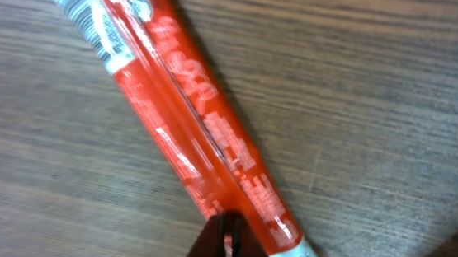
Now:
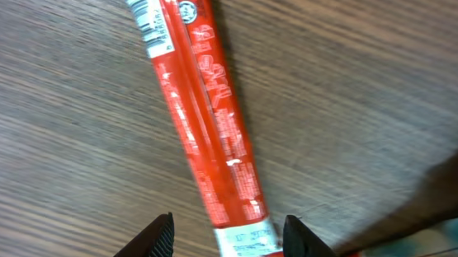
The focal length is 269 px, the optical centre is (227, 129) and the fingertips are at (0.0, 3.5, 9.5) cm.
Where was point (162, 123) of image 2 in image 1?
[146, 162]
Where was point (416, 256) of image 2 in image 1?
out of view
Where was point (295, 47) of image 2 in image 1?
[287, 44]
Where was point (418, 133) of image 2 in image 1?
out of view
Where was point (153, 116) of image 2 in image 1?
[135, 156]
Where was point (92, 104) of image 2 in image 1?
[67, 152]
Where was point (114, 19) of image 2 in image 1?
[72, 53]
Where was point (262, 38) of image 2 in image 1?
[243, 41]
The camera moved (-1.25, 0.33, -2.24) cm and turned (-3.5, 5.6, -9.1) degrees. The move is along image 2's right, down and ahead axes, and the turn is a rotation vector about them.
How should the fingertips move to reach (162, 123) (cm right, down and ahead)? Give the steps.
In image 1: (146, 162)
Lens distortion: small
Corrected for the turn = (146, 162) rotated by (3.5, -5.6, 9.1) degrees = (114, 131)
Disparity in x = 114 - 162 = -48 px
Pixels from centre = 114 - 227 = -113 px
Depth = (focal length × move right - pixels from centre × move ahead) / disparity = (269 × (-1.25) - (-113) × (-2.24)) / (-48) = (-336.25 - 253.12) / (-48) = -589.37 / (-48) = 12.3 cm
Right of the camera = (x - centre x) × depth / focal length = (162 - 227) × 12.3 / 269 = -3.0 cm
Down from the camera = (y - centre y) × depth / focal length = (123 - 129) × 12.3 / 269 = -0.3 cm
Offset = (right, down, depth) - fingertips = (-3.0, -0.3, 12.3) - (0.0, 3.5, 9.5) = (-3.0, -3.8, 2.8) cm
Would closing now pinch that exact spot? no
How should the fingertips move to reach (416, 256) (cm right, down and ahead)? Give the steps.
In image 1: out of view, so can't triangulate
Depth ≈ 12.1 cm
Right of the camera = (x - centre x) × depth / focal length = (416 - 227) × 12.1 / 269 = 8.5 cm
Down from the camera = (y - centre y) × depth / focal length = (256 - 129) × 12.1 / 269 = 5.7 cm
Offset = (right, down, depth) - fingertips = (8.5, 5.7, 12.1) - (0.0, 3.5, 9.5) = (8.5, 2.2, 2.6) cm
Would closing now pinch that exact spot? no
